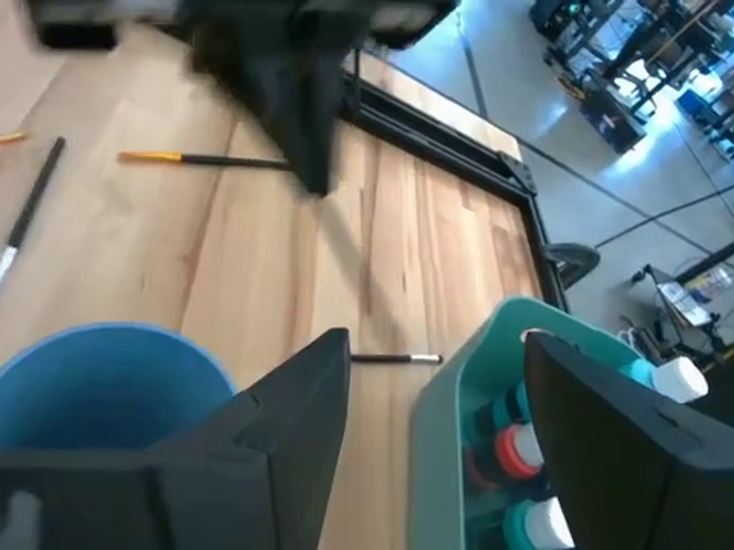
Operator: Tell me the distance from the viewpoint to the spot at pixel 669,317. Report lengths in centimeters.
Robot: 251.6 cm.
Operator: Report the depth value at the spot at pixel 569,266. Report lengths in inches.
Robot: 25.0 in.
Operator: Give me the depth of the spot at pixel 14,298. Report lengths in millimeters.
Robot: 296 mm.
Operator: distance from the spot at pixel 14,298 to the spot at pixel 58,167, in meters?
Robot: 0.109 m.
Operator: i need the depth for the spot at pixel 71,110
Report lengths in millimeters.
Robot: 389 mm.
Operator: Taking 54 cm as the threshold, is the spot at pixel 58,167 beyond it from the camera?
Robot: No.
